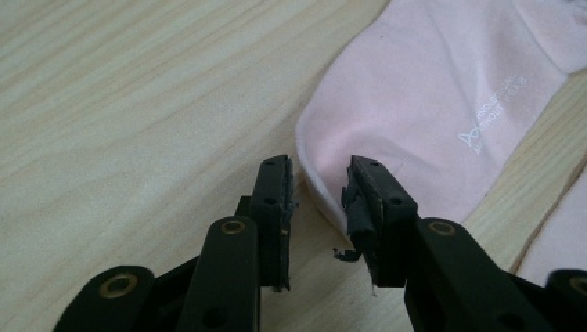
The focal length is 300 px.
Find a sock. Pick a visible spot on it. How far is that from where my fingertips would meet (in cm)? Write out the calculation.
Where the fingertips would meet: at (320, 183), depth ~ 11.2 cm
Sock: at (439, 86), depth ~ 12.9 cm
Forward = object depth - fingertip depth = 12.9 - 11.2 = 1.7 cm
Right of the fingertips ~ 5.3 cm
Down from the fingertips ~ -4.1 cm
Total distance = sqrt(forward**2 + right**2 + down**2) = sqrt(1.7**2 + 5.3**2 + (-4.1)**2) = 6.9 cm
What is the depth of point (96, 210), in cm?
10.9
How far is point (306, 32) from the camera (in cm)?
13.2
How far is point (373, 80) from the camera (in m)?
0.126
